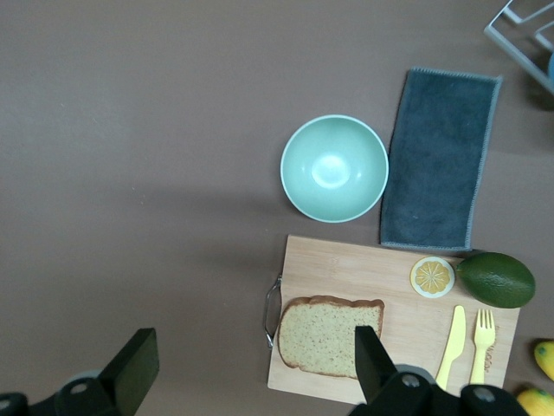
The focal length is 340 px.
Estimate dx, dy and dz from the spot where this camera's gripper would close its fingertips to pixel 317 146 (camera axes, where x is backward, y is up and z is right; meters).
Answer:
(-0.287, 0.144, 0.062)

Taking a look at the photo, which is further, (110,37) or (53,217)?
(53,217)

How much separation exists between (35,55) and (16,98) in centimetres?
7.0

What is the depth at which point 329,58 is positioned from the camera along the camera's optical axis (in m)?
0.45

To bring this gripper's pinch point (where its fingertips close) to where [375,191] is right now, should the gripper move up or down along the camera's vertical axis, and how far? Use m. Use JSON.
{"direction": "up", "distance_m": 0.082}

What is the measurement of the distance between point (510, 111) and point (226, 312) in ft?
1.59

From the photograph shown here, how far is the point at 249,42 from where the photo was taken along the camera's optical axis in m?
0.46

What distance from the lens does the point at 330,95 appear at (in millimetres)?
458

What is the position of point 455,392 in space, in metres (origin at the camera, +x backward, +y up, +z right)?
(-0.475, -0.261, 0.253)

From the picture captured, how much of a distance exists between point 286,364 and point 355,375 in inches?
4.02

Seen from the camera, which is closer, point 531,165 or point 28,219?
point 531,165

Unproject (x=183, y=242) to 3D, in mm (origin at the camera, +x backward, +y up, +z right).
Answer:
(-501, -49, -142)

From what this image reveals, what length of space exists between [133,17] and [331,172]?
1.163 ft

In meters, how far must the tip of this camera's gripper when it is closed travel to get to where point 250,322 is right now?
0.36

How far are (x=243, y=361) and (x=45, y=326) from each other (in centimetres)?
32.9

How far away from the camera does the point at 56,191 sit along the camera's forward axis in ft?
1.68

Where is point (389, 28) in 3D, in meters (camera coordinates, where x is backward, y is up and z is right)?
(-0.440, 0.240, 0.146)

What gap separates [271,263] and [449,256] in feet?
0.82

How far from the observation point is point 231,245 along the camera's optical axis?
0.49m

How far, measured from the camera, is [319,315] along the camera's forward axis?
0.47m

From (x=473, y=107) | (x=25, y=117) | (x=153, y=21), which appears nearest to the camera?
(x=473, y=107)

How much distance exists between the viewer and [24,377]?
55.1cm

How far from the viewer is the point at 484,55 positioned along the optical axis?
0.43 meters

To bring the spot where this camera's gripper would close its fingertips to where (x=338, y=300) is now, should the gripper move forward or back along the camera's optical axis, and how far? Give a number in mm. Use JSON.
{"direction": "forward", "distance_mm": 306}

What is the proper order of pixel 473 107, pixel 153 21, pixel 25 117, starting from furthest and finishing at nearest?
1. pixel 25 117
2. pixel 153 21
3. pixel 473 107

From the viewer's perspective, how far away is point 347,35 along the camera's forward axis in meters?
0.45

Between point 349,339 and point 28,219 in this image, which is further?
point 28,219
